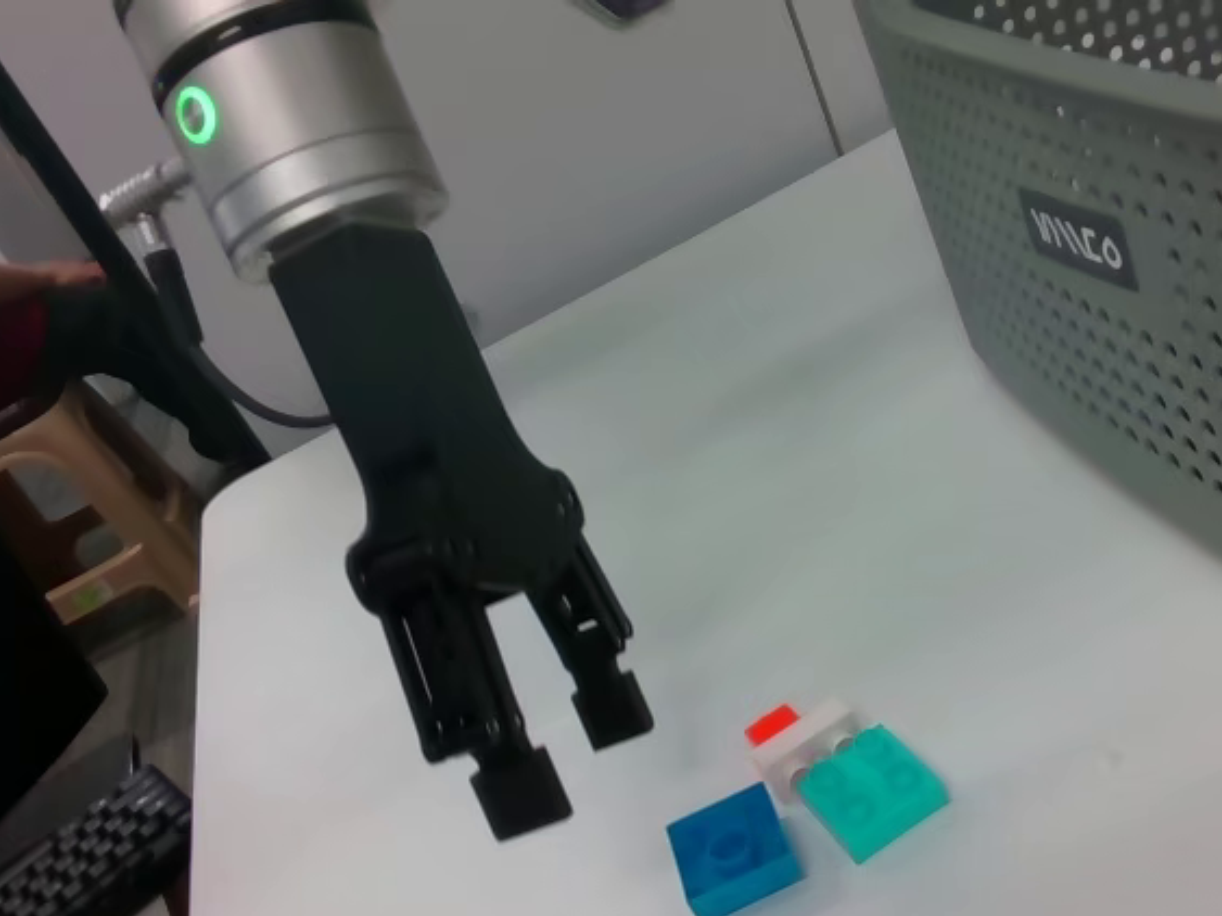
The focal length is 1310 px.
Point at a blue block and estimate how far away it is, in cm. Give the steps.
Location: (734, 858)
Endpoints: (683, 876), (782, 831)
Span in the image = √((782 - 683)² + (876 - 831)²) = 109 px
Real span ≈ 3.0 cm
Depth = focal length × real span / span in the image = 1310 × 3.0 / 109 = 36.1 cm
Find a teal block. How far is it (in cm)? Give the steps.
Location: (871, 791)
Endpoints: (825, 823), (917, 758)
Span in the image = √((917 - 825)² + (823 - 758)²) = 113 px
Real span ≈ 3.2 cm
Depth = focal length × real span / span in the image = 1310 × 3.2 / 113 = 37.1 cm
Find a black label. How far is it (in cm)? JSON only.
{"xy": [1077, 237], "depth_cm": 36.3}
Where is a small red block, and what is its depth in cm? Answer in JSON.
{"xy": [784, 715], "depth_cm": 39.5}
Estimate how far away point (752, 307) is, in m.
0.67
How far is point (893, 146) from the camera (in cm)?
76.4
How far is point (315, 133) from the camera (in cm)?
33.4
